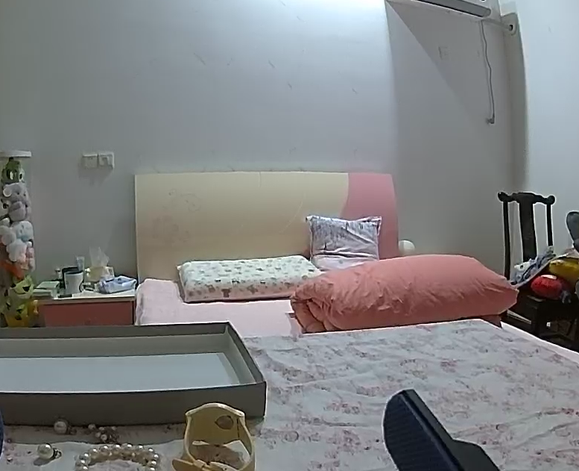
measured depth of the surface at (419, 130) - 2.79 metres
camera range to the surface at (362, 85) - 2.65 metres
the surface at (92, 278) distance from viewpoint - 2.12 metres
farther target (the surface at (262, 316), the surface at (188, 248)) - the surface at (188, 248)
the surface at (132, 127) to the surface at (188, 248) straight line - 0.71 metres
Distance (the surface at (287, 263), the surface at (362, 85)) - 1.19 metres
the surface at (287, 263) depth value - 2.30 metres
